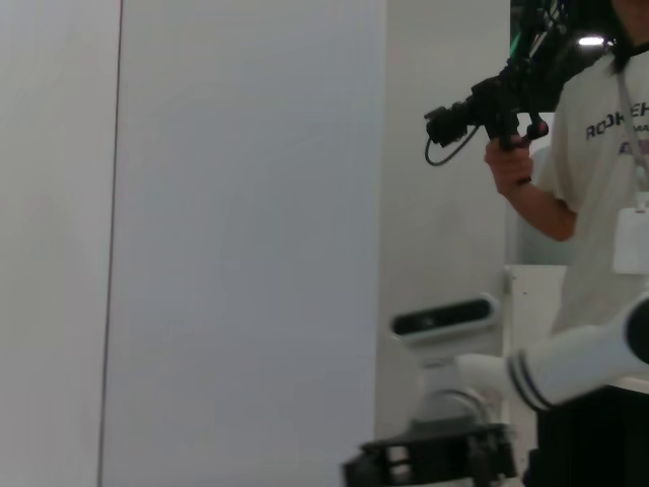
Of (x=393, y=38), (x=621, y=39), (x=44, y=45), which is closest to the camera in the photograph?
(x=44, y=45)

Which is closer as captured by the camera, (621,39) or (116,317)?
(116,317)

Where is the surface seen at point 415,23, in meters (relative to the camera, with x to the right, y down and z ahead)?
(0.253, -0.578, 1.617)

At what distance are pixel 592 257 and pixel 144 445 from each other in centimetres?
80.3

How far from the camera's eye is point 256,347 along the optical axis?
2.849 ft

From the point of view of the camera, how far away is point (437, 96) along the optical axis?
161.4cm

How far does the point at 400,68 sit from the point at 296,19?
77.1cm

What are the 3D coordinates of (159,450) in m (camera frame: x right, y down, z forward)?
(-0.219, 0.284, 0.863)

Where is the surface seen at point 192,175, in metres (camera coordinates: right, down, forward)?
(-0.179, -0.101, 0.881)

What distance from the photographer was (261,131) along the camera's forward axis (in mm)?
885

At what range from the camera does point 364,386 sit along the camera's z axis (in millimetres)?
868

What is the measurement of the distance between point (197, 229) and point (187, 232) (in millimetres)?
15

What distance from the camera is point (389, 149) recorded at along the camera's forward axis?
1631 mm

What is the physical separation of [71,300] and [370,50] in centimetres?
53.8

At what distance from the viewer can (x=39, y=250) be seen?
2.409ft

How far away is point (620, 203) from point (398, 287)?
667 mm

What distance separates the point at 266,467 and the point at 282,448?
0.03 meters

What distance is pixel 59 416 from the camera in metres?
0.79

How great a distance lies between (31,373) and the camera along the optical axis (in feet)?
2.40

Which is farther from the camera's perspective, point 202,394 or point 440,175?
point 440,175

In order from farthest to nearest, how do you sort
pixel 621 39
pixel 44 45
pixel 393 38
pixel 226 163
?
pixel 393 38
pixel 621 39
pixel 226 163
pixel 44 45

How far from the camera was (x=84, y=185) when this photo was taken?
32.84 inches

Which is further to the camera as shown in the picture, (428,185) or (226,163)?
(428,185)
